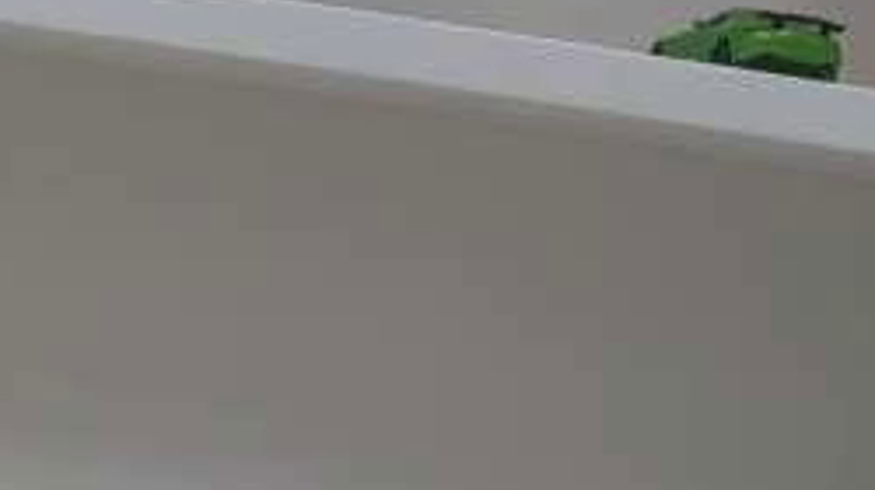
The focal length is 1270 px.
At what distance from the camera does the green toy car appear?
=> 37 centimeters
